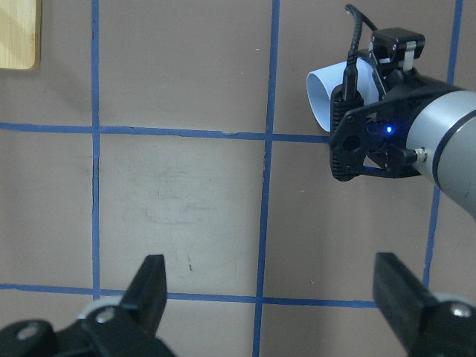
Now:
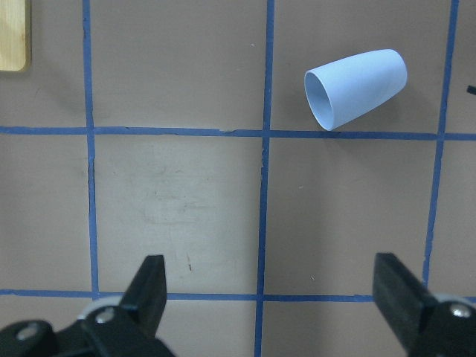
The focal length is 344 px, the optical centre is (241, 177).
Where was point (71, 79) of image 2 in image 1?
[78, 78]
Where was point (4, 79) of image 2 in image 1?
[13, 77]
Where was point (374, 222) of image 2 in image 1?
[375, 227]
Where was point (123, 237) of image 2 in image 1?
[125, 236]
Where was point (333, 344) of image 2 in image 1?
[332, 350]
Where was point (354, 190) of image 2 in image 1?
[355, 195]
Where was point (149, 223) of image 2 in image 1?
[150, 223]
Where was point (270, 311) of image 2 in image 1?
[269, 314]
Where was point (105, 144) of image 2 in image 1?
[110, 143]
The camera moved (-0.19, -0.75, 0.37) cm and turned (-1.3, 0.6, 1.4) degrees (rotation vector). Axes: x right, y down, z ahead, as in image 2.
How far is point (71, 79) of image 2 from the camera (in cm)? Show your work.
Same point in image 1: (78, 78)
Lens distortion: small
Without the rotation = (78, 78) rotated by (1.3, -0.6, -1.4) degrees = (70, 73)
Shift in y = 73 − 79 = -6 px, too small to triangulate
Estimated depth ≈ 43.5 cm
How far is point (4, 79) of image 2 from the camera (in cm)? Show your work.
Same point in image 1: (13, 77)
Lens distortion: small
Without the rotation = (13, 77) rotated by (1.3, -0.6, -1.4) degrees = (4, 73)
Shift in y = 73 − 79 = -6 px, too small to triangulate
Estimated depth ≈ 42.7 cm
